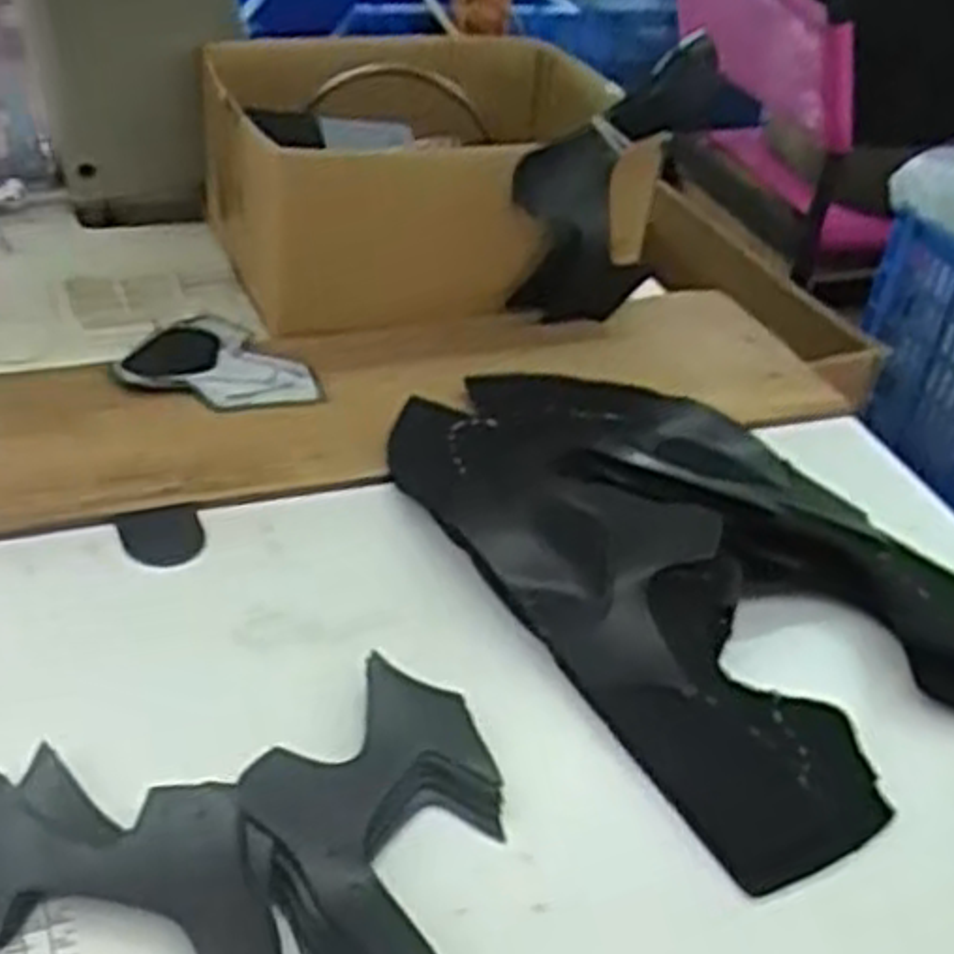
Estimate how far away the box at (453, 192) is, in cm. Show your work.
Edges: (205, 192), (660, 177)
True span ~ 30.9 cm
Apparent span = sqrt((660 - 205)**2 + (192 - 177)**2) = 455 px
Focal length ~ 1270 px
Distance from the camera = focal length * true span / apparent span = 1270 * 30.9 / 455 = 86.2 cm
